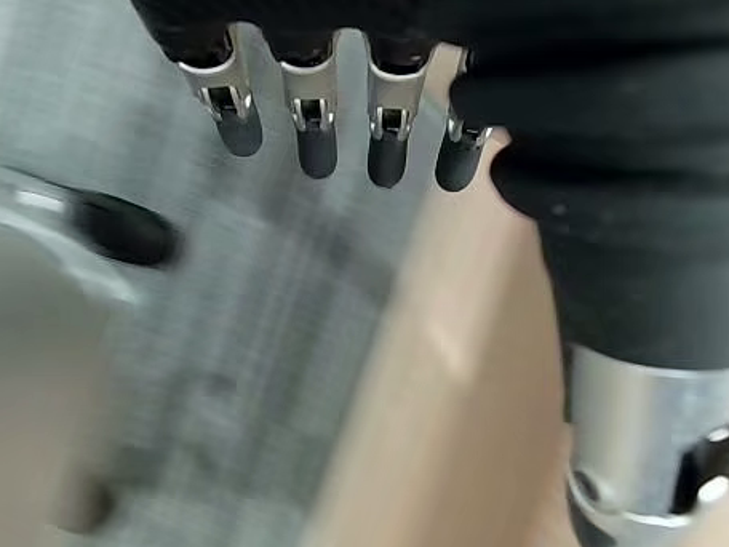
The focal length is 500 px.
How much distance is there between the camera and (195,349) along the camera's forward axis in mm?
612

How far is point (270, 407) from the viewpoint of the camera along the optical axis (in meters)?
0.654

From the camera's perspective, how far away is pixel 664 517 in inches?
3.00

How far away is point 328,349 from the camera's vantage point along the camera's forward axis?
67.3 cm

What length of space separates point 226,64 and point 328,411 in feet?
1.972

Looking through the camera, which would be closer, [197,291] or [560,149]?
[560,149]

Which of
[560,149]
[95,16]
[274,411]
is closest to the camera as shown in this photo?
[560,149]

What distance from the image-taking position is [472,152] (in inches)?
6.51

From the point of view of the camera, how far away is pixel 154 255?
1.904ft

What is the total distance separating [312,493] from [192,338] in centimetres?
28.2

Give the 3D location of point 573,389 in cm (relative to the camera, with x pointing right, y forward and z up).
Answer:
(3.1, 7.6, -1.8)

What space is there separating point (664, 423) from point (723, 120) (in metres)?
0.039

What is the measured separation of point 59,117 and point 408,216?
42.6 cm

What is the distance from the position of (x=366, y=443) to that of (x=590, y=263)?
66.9cm

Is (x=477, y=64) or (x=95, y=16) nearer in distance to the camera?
(x=477, y=64)

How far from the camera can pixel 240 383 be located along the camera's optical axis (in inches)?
25.02

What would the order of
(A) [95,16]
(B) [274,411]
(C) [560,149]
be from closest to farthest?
(C) [560,149] < (A) [95,16] < (B) [274,411]

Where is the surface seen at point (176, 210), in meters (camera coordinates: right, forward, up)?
(-0.222, 0.586, 0.074)

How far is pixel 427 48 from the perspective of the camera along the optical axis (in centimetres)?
13.5

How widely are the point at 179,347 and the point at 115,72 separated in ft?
1.045

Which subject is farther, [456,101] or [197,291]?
[197,291]

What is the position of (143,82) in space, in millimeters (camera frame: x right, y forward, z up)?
(-247, 560, 212)

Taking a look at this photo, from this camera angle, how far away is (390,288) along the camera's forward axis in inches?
27.36
